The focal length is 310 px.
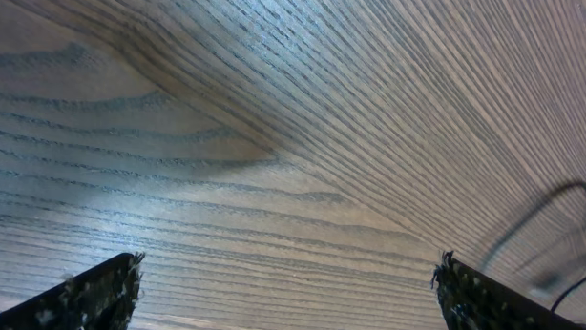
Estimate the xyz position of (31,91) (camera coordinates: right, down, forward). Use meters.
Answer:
(-0.095, -0.027, 0.111)

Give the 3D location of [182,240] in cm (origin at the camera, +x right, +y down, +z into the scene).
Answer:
(-5.9, 4.0, 16.5)

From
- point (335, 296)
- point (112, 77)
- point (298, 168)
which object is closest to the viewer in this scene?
point (112, 77)

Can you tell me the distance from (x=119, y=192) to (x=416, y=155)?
16.9 cm

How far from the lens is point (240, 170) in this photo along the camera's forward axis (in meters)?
0.157

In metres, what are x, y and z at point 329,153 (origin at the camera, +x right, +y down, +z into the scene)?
(0.020, -0.007, 0.172)

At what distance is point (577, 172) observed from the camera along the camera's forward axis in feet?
0.929

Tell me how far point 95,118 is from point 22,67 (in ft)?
0.089

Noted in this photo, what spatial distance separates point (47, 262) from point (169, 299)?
0.065m

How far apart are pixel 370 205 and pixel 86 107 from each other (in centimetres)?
16.4

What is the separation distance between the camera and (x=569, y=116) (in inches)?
9.32

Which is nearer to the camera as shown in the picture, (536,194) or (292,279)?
(292,279)

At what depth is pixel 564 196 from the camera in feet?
0.976

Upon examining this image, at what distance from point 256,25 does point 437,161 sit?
14.8cm

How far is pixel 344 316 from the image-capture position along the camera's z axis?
0.258 metres

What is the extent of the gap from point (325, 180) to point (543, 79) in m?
0.166

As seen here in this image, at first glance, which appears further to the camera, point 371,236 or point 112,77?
point 371,236

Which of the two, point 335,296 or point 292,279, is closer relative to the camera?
point 292,279

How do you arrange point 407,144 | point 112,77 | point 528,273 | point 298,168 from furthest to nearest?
point 528,273, point 407,144, point 298,168, point 112,77

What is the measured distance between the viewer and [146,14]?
0.369 feet

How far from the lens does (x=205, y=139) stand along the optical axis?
143 mm

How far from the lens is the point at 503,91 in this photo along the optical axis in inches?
7.80

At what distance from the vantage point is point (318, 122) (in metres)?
0.160
